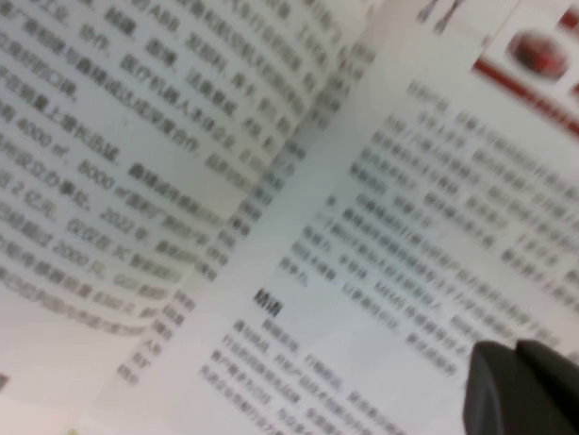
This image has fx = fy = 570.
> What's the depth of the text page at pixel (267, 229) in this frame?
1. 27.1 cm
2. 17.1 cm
2
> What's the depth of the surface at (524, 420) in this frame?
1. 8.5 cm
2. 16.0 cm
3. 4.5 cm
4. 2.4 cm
1
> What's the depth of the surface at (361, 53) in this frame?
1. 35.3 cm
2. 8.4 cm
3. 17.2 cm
3
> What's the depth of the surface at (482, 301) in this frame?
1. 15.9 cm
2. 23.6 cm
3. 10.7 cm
1
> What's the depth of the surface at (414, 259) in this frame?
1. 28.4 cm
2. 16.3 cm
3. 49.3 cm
2
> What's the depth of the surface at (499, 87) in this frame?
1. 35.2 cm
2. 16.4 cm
2
